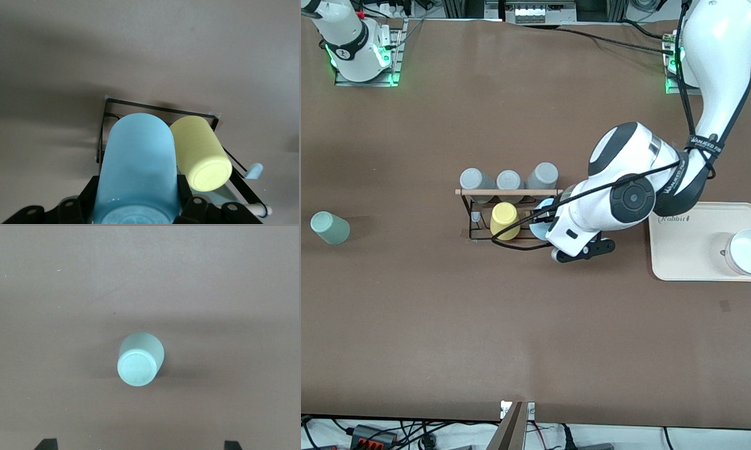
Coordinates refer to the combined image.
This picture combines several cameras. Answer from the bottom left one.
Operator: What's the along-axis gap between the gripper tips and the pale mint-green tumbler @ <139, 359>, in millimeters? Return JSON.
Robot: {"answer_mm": 236}
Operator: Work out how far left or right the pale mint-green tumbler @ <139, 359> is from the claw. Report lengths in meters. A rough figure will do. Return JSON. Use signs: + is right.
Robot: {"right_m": -0.02}
